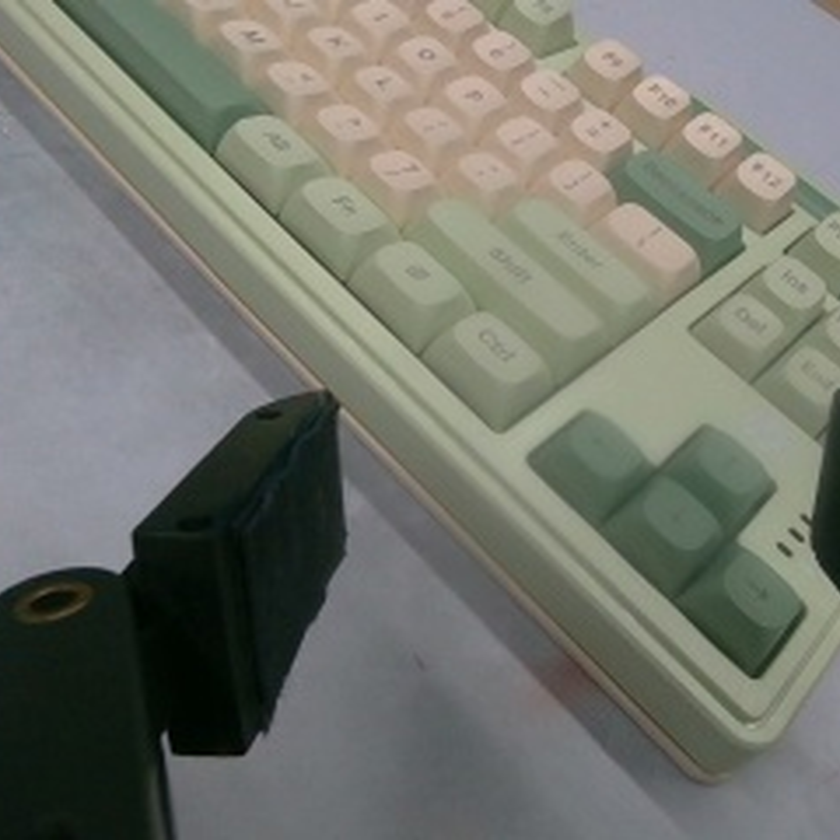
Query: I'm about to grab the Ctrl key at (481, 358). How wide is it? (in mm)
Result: 22
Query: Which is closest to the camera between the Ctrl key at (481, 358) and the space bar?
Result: Ctrl key
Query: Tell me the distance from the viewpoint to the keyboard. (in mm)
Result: 170
